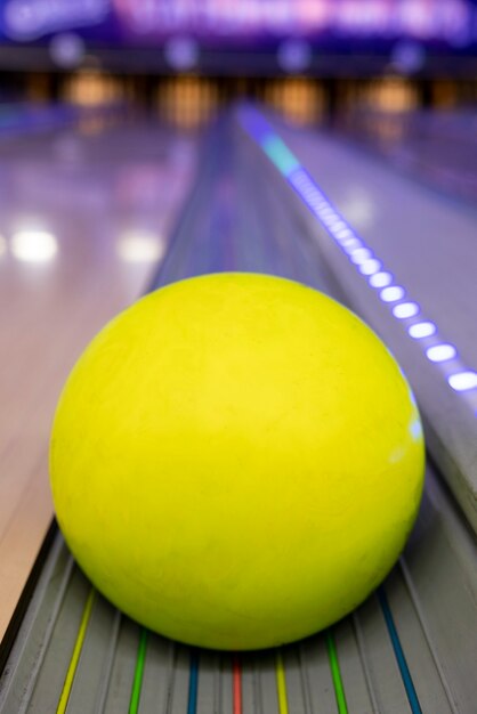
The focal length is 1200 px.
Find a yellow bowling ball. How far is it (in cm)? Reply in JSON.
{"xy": [235, 461], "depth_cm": 66.6}
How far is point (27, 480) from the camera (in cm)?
86.5
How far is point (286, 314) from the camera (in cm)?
72.1
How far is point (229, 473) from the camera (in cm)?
66.6
